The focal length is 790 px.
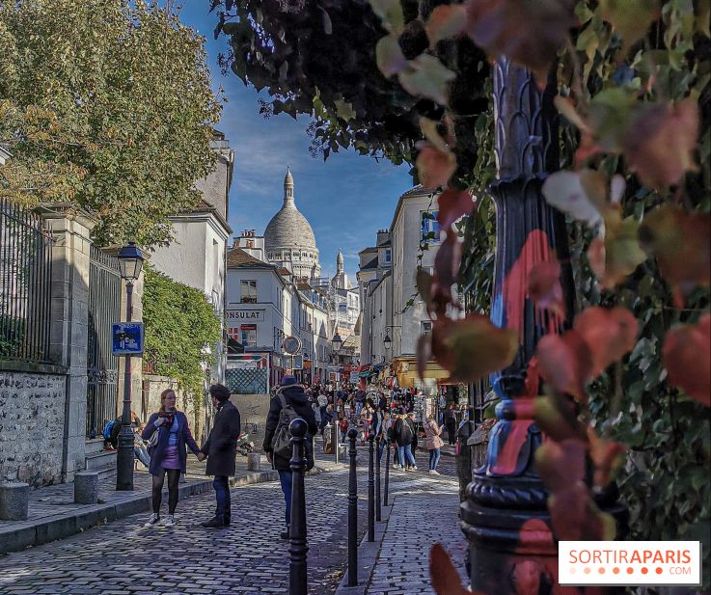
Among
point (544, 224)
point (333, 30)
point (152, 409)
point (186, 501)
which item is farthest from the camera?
point (152, 409)

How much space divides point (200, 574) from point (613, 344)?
6.46 m

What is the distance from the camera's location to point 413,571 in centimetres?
645

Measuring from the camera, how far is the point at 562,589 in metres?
1.16

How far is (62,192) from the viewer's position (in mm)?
17297

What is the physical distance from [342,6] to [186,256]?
28541 mm

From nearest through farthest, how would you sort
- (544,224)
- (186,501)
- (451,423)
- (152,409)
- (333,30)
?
(544,224) < (333,30) < (186,501) < (152,409) < (451,423)

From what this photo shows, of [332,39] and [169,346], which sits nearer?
[332,39]

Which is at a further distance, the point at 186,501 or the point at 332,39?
the point at 186,501

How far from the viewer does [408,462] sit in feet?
66.5

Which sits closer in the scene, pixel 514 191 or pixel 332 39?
pixel 514 191

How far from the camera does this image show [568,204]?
0.93 metres

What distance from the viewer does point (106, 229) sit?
20.2 m

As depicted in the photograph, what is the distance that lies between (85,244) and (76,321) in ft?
4.76

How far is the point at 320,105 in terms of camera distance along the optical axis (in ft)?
13.4

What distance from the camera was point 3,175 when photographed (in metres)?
16.0

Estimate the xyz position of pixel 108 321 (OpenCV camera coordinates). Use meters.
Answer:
(-5.06, 0.49, 16.19)

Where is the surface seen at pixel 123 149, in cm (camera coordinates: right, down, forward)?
(-589, -374, 1998)

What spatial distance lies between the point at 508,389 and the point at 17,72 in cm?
2082

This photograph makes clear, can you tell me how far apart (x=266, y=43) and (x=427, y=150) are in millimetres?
2967

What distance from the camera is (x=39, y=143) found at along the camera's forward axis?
19281 mm

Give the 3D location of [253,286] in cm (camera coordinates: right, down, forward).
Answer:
(-793, -82, 6119)

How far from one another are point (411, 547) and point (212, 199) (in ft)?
95.7
